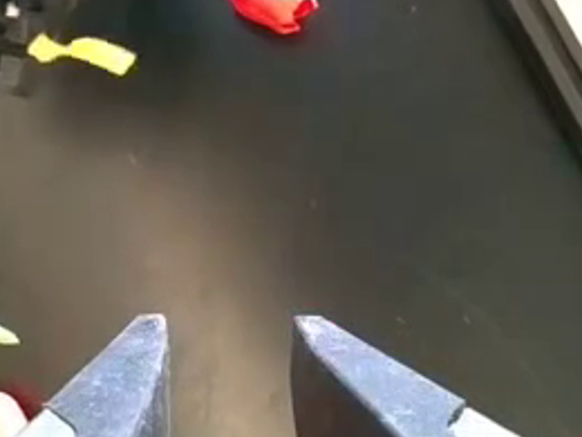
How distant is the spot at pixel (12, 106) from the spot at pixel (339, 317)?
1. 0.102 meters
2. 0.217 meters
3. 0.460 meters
2. 0.217 meters
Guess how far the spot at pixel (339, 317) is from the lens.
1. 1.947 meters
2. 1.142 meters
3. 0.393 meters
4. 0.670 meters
3. 0.393 meters
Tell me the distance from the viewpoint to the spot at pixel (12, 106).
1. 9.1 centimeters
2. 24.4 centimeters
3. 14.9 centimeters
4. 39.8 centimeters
4. 39.8 centimeters
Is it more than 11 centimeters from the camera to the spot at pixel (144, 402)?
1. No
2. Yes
1. No
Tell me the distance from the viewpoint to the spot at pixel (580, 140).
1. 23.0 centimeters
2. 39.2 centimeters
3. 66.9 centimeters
2. 39.2 centimeters
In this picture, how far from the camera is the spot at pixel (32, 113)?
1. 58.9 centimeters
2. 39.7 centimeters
2. 39.7 centimeters
